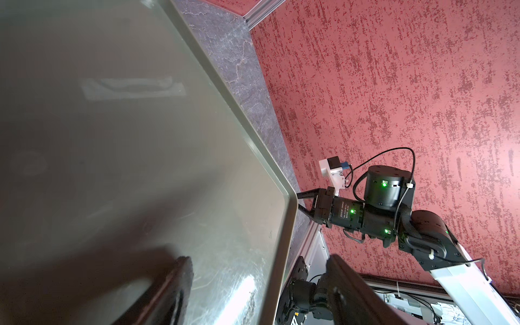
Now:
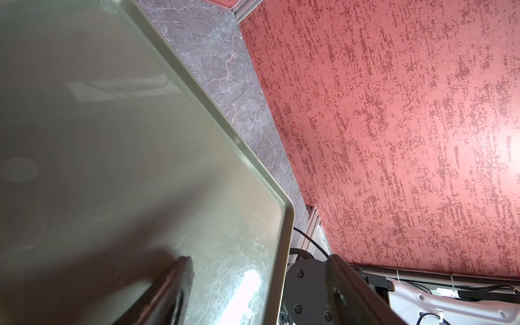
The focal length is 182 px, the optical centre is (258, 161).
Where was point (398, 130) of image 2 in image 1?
[401, 140]
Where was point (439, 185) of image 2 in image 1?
[441, 196]
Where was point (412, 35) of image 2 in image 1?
[416, 49]
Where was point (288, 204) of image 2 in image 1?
[292, 195]
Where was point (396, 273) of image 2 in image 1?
[396, 285]
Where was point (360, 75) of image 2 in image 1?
[365, 84]
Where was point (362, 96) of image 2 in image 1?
[366, 105]
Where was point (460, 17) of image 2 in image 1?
[463, 33]
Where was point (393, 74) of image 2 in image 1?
[398, 85]
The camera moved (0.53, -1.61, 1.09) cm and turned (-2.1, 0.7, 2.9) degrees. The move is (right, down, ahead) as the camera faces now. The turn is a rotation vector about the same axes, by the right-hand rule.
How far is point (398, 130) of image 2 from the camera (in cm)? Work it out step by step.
Match in image 1: (401, 140)
Lens distortion: small
Corrected for the turn = (401, 140) rotated by (2.1, -0.7, -2.9) degrees = (397, 126)
Disparity in y = 126 - 130 = -4 px, too small to triangulate
Depth: about 53.0 cm
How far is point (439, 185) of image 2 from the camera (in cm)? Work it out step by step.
Match in image 1: (441, 196)
Lens distortion: small
Corrected for the turn = (441, 196) rotated by (2.1, -0.7, -2.9) degrees = (437, 180)
Disparity in y = 180 - 185 = -5 px, too small to triangulate
Depth: about 53.4 cm
